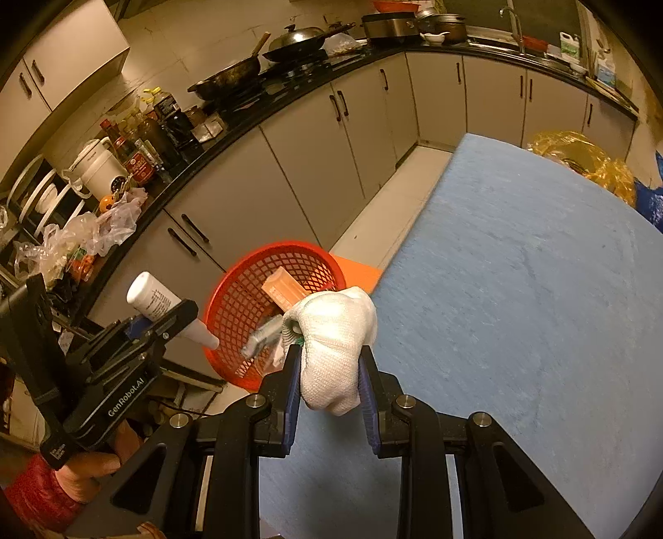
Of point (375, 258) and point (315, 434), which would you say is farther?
point (375, 258)

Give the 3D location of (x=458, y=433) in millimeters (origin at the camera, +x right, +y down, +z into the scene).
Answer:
(41, 46, 62)

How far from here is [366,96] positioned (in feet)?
3.12

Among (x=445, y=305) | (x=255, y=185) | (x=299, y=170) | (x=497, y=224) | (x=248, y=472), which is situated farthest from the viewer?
(x=299, y=170)

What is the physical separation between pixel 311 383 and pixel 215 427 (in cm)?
5.0

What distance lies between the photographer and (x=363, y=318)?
0.13 m

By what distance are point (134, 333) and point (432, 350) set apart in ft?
0.90

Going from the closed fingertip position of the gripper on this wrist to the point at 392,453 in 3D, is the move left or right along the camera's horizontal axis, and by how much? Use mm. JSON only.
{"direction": "right", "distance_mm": 19}

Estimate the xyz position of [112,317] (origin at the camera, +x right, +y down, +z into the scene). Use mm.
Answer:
(-622, 91, 546)

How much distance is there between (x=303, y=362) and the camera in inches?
4.57

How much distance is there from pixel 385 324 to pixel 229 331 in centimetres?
23.6

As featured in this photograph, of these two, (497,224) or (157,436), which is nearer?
(157,436)

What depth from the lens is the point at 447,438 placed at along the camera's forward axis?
6.1 centimetres

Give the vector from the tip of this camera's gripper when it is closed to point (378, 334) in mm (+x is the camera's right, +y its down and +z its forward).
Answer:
(52, 13, 126)

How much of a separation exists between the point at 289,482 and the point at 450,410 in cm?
17.1

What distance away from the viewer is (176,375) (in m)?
0.82

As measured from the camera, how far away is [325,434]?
0.22 metres

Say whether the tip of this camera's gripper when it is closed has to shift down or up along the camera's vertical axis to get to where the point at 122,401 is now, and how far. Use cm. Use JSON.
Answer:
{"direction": "down", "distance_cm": 3.0}

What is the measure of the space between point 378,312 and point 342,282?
5.5 centimetres

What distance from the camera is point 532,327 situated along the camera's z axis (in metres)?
0.20

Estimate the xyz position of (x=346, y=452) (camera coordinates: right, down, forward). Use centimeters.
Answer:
(1.8, 15.6, 20.4)

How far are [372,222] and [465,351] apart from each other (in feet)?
3.79

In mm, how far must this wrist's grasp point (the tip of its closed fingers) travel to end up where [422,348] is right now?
144

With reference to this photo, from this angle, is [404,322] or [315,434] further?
[404,322]

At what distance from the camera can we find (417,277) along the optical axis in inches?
10.85

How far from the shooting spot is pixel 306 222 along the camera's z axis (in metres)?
1.05

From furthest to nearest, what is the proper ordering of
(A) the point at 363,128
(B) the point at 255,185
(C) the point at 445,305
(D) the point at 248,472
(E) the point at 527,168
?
(A) the point at 363,128, (B) the point at 255,185, (E) the point at 527,168, (C) the point at 445,305, (D) the point at 248,472
